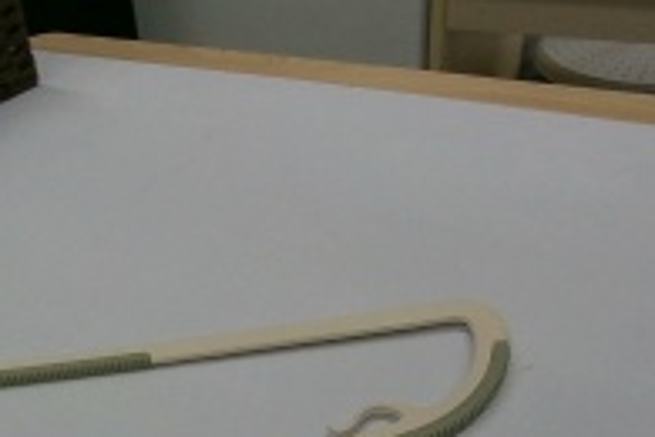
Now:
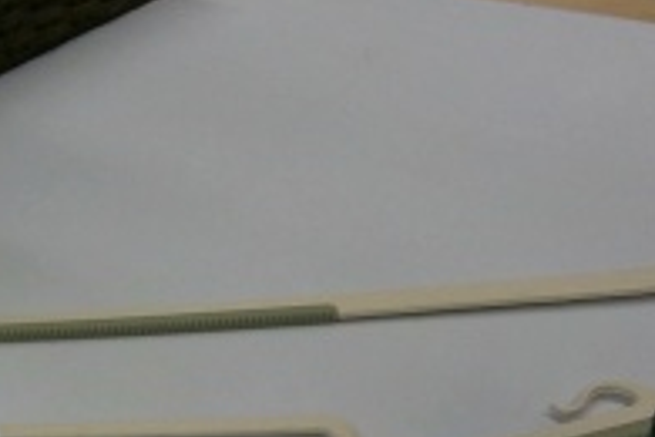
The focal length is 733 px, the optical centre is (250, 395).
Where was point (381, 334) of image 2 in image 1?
[189, 376]
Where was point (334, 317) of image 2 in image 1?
[147, 364]
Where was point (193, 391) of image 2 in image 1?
out of view
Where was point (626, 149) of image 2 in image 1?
[419, 206]
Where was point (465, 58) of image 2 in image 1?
[293, 134]
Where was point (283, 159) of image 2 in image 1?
[122, 228]
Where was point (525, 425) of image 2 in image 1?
out of view
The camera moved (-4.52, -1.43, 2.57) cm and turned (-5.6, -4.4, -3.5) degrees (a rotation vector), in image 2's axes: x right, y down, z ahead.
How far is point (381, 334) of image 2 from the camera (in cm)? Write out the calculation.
Match in image 1: (189, 376)
Lens distortion: small
Without the rotation = (189, 376) rotated by (5.6, 4.4, 3.5) degrees = (249, 302)
Parallax in x = 249 − 381 = -132 px
Pixels from centre = 249 − 250 = -1 px
Depth = (focal length × move right − pixels from centre × move ahead) / parallax = (733 × (-4.52) − (-1) × 2.57) / (-132) = (-3313.16 − (-2.57)) / (-132) = -3310.59 / (-132) = 25.1 cm
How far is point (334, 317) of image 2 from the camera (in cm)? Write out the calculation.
Match in image 1: (147, 364)
Lens distortion: small
Without the rotation = (147, 364) rotated by (5.6, 4.4, 3.5) degrees = (207, 288)
Parallax in x = 207 − 334 = -127 px
Pixels from centre = 207 − 250 = -43 px
Depth = (focal length × move right − pixels from centre × move ahead) / parallax = (733 × (-4.52) − (-43) × 2.57) / (-127) = (-3313.16 − (-110.51)) / (-127) = -3202.65 / (-127) = 25.2 cm
